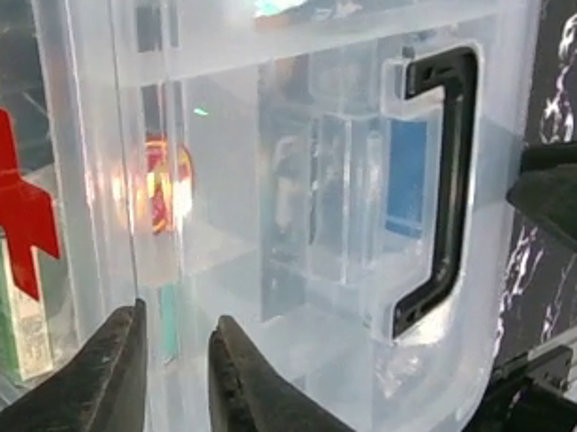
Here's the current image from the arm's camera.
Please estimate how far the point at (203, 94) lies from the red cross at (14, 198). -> about 74 millimetres
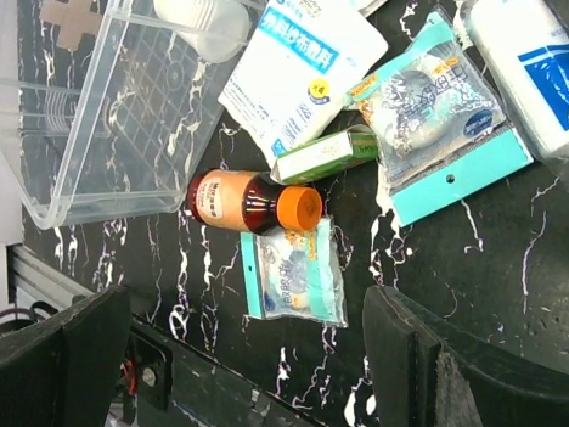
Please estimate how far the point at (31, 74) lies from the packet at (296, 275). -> about 497 millimetres
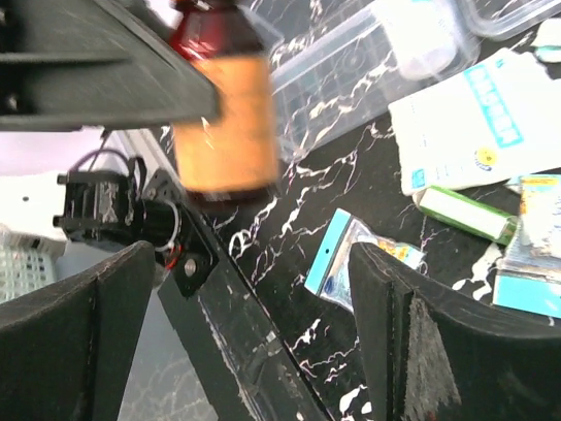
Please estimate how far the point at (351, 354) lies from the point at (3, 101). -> about 302 millimetres
